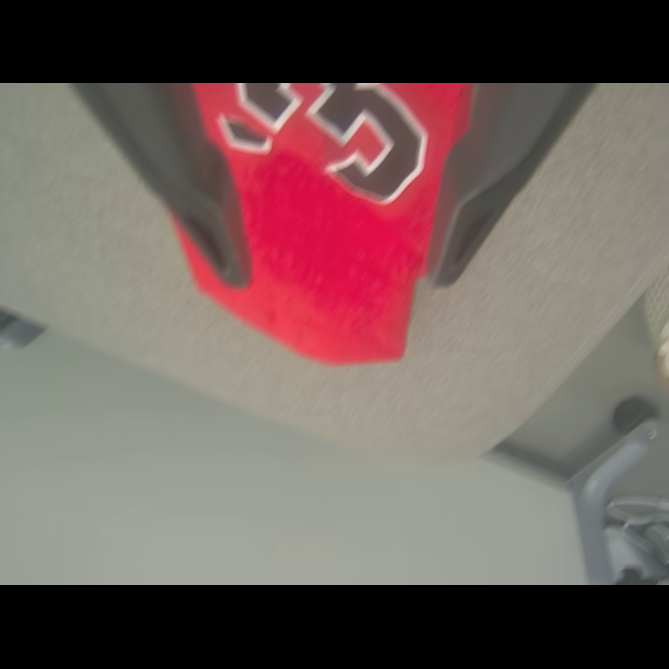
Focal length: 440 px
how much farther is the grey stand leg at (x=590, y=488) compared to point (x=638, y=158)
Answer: By about 0.548 m.
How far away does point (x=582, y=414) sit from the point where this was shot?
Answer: The camera is 0.756 m from point (x=582, y=414).
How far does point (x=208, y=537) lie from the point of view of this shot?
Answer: I'd estimate 0.541 m.
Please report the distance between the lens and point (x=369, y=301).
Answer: It's 0.224 m away.
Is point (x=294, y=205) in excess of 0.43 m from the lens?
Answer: no
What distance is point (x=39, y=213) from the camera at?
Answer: 0.294 m.
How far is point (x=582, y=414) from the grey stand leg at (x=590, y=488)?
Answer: approx 0.123 m
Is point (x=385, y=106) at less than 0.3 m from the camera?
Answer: yes
